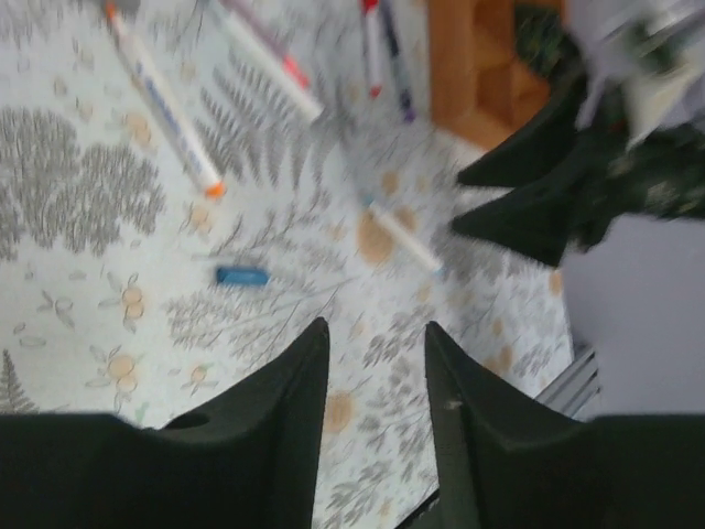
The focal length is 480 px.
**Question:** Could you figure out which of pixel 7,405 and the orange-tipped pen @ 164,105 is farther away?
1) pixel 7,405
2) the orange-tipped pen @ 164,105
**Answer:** 2) the orange-tipped pen @ 164,105

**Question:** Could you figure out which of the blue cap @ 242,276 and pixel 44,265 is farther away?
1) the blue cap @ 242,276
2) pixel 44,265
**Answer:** 1) the blue cap @ 242,276

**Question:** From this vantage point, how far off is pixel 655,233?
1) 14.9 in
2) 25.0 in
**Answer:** 2) 25.0 in

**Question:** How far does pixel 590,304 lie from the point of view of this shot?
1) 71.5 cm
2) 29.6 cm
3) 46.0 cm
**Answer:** 1) 71.5 cm

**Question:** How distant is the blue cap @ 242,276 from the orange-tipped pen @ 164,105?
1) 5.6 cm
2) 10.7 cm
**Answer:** 2) 10.7 cm

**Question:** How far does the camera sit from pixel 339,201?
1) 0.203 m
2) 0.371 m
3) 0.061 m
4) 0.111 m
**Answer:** 2) 0.371 m

